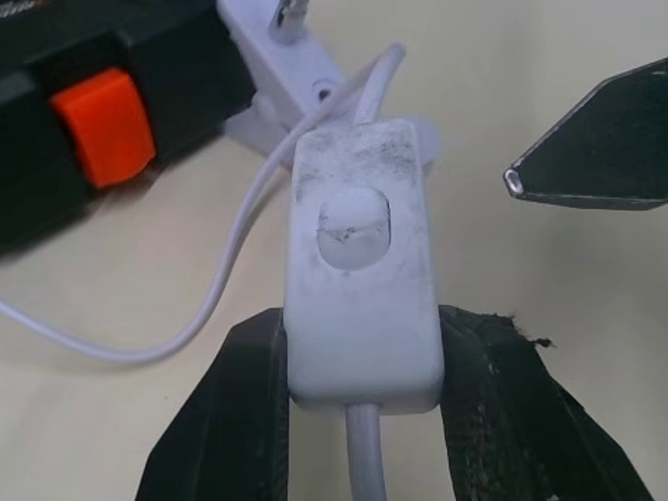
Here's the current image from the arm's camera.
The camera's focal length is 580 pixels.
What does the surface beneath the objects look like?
It is a plain, smooth, pale cream-coloured surface.
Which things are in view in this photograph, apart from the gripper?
A white switch-like block with a cable, a white plastic part, a black object with an orange piece, and a dark pointed object
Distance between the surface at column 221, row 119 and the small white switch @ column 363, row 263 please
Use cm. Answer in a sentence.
As the crow flies, the surface at column 221, row 119 to the small white switch @ column 363, row 263 is 18.3 cm.
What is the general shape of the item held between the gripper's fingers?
A rectangular block with rounded corners
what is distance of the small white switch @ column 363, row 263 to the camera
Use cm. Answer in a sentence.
The distance between the lens and the small white switch @ column 363, row 263 is 9.6 cm.
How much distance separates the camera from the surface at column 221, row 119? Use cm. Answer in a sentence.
The distance between the camera and the surface at column 221, row 119 comes out to 25.9 cm.
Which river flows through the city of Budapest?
The Danube
